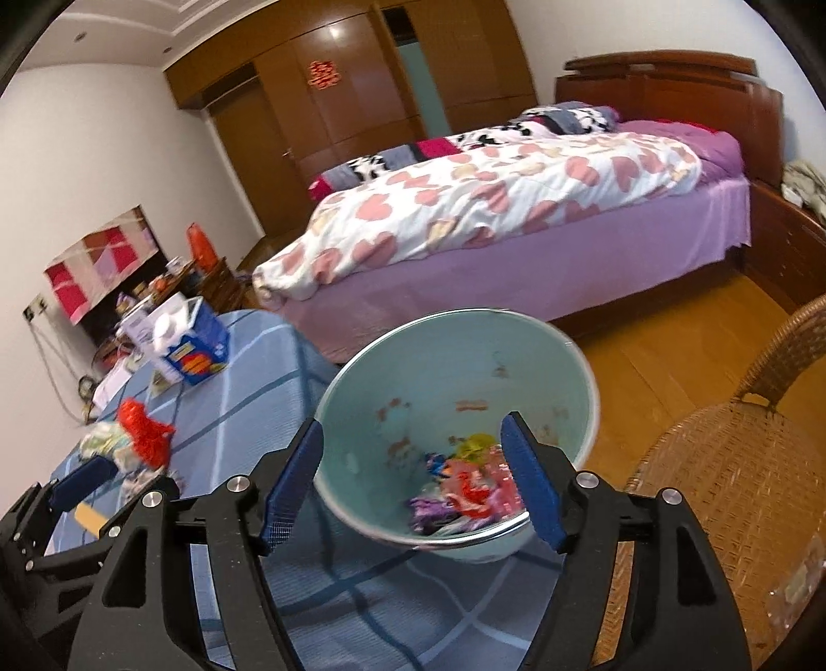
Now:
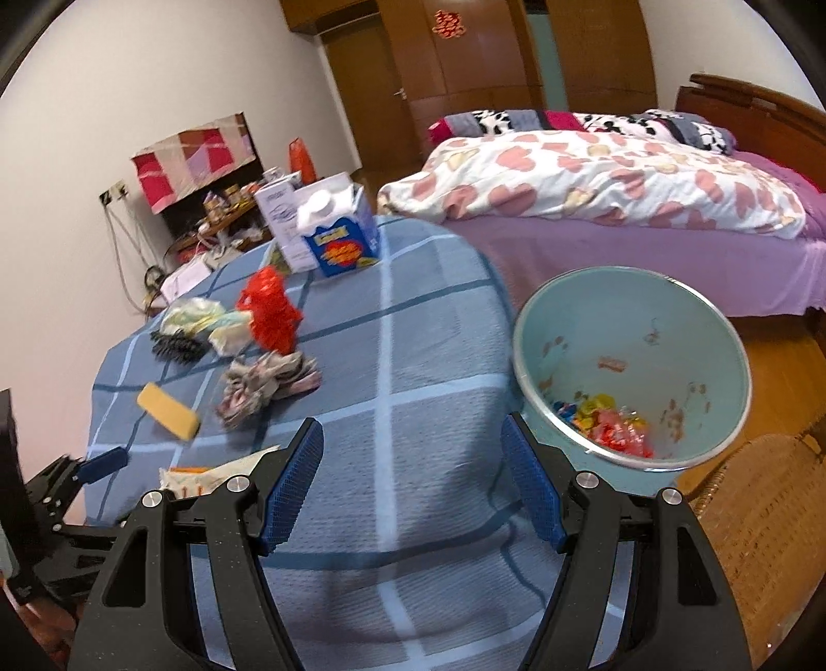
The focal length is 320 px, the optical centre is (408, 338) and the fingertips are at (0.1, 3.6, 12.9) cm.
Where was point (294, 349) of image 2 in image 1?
[166, 461]
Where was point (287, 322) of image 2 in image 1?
[157, 439]
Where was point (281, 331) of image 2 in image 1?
[152, 448]
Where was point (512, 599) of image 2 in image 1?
[368, 656]
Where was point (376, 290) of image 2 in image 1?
[219, 397]
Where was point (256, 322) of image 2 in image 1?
[135, 444]
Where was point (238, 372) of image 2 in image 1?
[128, 488]
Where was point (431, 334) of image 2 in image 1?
[249, 436]
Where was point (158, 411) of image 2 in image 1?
[90, 524]
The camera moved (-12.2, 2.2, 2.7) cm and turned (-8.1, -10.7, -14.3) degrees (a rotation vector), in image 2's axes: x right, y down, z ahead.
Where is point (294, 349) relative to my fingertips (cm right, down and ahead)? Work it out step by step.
In image 1: (166, 461)
Lens distortion: too large to triangulate
Estimated depth ≈ 29.0 cm
Right of the camera ≈ -10.8 cm
Down from the camera ≈ 1.0 cm
From the fingertips = (right, down, depth) - fingertips = (-10.8, 1.0, 29.0) - (0.1, 3.6, 12.9) = (-10.9, -2.6, 16.1) cm
Between the fingers? no
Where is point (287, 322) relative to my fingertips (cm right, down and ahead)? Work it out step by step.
In image 1: (157, 439)
Lens distortion: too large to triangulate
Estimated depth ≈ 28.1 cm
Right of the camera ≈ -11.2 cm
Down from the camera ≈ -1.5 cm
From the fingertips = (right, down, depth) - fingertips = (-11.2, -1.5, 28.1) - (0.1, 3.6, 12.9) = (-11.3, -5.1, 15.2) cm
Between the fingers? no
